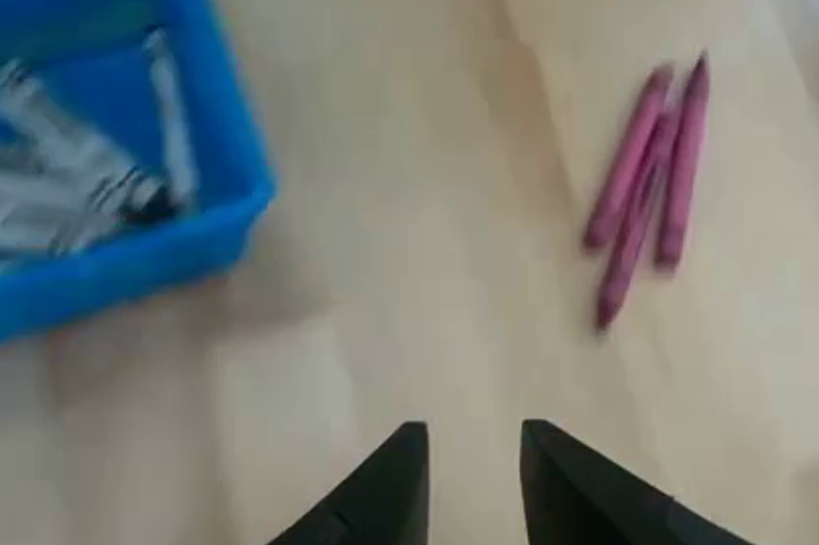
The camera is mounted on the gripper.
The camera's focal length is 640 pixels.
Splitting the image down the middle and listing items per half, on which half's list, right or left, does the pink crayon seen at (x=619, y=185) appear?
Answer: right
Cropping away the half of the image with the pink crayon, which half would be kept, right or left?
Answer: left
